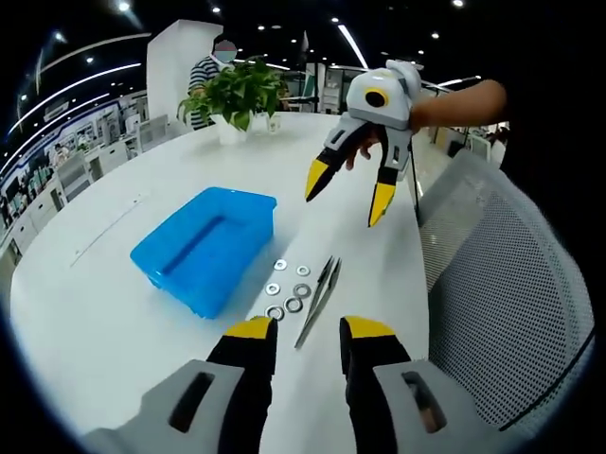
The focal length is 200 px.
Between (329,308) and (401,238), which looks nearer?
(329,308)

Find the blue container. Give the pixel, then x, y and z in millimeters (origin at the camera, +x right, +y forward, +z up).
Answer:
[204, 244], at (-144, 253, -24)

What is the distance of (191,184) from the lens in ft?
1.324

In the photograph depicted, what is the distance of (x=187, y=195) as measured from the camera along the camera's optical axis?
365 mm

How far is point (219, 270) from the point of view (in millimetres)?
166

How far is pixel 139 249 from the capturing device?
171 mm

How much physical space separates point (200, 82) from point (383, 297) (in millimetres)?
1646

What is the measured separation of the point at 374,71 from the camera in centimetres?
16.5

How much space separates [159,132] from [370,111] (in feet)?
9.150

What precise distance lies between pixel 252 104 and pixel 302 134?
11.21 inches

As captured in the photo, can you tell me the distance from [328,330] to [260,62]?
0.807 meters

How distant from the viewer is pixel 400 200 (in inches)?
14.97

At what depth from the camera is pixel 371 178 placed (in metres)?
0.457

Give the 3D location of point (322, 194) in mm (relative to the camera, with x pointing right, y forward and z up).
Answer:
(30, 379, 64)

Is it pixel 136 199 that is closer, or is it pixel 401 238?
pixel 401 238

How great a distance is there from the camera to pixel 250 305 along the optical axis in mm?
189

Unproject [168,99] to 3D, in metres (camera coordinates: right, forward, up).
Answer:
(-2.110, 2.010, 1.945)

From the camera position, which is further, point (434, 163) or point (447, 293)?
point (434, 163)
